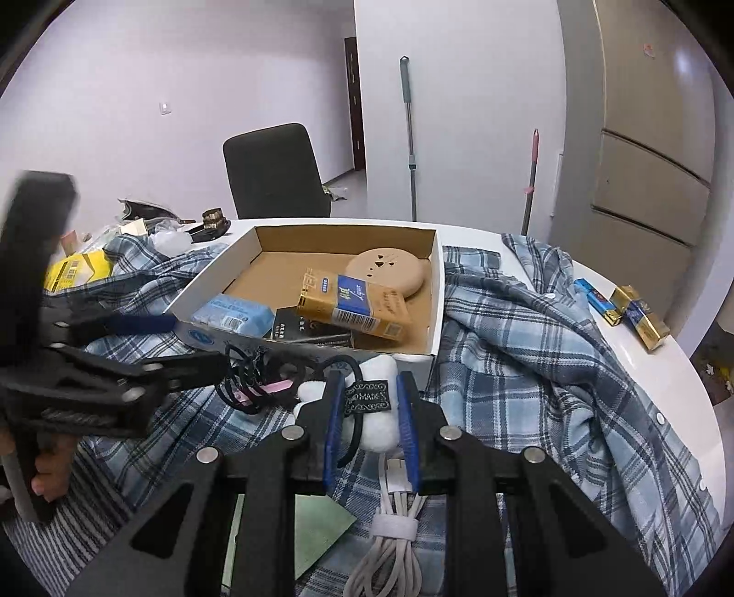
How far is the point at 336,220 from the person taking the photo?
0.46 metres

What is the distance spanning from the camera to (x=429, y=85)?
943 millimetres

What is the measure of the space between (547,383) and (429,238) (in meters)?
0.20

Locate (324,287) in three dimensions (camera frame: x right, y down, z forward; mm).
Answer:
(-32, -15, 214)

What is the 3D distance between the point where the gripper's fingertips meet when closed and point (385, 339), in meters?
0.10

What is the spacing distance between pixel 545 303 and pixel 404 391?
0.563 feet

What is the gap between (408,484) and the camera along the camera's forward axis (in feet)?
0.43

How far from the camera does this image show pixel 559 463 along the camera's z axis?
0.402ft

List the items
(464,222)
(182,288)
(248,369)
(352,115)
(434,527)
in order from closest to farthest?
(434,527)
(248,369)
(182,288)
(464,222)
(352,115)

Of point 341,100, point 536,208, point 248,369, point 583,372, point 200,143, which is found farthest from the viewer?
point 341,100

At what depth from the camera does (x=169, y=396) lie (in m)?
0.19

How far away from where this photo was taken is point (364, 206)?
273.5 cm

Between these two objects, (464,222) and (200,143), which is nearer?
(464,222)

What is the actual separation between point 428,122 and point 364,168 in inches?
119.02

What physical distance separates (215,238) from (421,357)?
18.05 inches

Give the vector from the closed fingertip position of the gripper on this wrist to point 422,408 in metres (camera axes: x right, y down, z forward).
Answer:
(0.019, -0.001, -0.035)

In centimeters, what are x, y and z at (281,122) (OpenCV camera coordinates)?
(-83.2, -180.7, 225.7)

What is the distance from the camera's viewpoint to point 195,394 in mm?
192

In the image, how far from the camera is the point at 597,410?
126mm

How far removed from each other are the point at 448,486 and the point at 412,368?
0.361 ft

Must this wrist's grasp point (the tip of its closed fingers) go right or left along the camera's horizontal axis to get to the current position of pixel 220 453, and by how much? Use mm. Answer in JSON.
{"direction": "left", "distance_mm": 43}

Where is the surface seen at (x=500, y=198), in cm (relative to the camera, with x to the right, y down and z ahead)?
(63.1, -50.8, 115.0)

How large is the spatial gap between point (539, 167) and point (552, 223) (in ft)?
0.89

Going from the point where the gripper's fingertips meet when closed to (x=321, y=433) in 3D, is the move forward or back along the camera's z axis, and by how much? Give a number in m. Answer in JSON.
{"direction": "back", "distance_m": 0.048}

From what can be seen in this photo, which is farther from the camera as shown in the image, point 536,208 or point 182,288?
point 536,208

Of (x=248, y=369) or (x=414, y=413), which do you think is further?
(x=248, y=369)

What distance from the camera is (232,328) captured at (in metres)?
0.21
